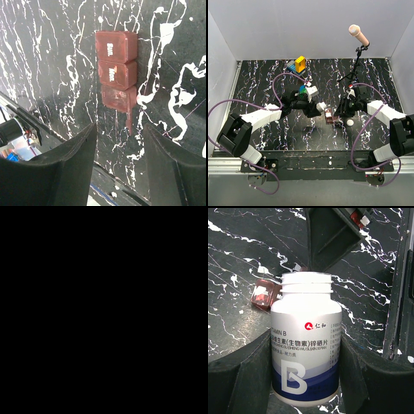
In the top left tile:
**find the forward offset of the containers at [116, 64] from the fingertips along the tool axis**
Roughly 5.9 cm ahead of the tips.

